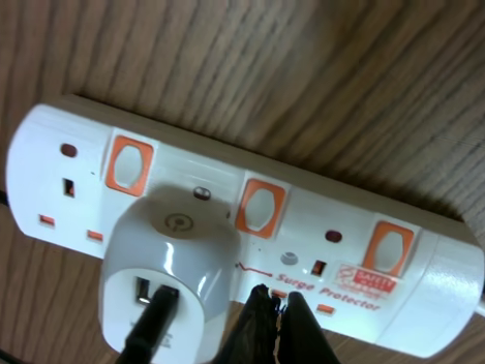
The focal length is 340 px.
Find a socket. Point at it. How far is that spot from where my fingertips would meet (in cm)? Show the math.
Where the fingertips would meet: pixel (284, 307), depth: about 9.5 cm
Socket: pixel (313, 223), depth: about 13.3 cm
Forward = object depth - fingertip depth = 13.3 - 9.5 = 3.8 cm
Right of the fingertips: about 1.1 cm
Down from the fingertips: about -1.9 cm
Straight-line distance = sqrt(forward^2 + right^2 + down^2) = sqrt(3.8^2 + 1.1^2 + (-1.9)^2) = 4.4 cm
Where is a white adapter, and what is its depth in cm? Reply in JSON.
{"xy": [170, 274], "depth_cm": 10.5}
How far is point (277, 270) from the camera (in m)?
0.143
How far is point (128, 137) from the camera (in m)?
0.128
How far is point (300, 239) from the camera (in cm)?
13.5
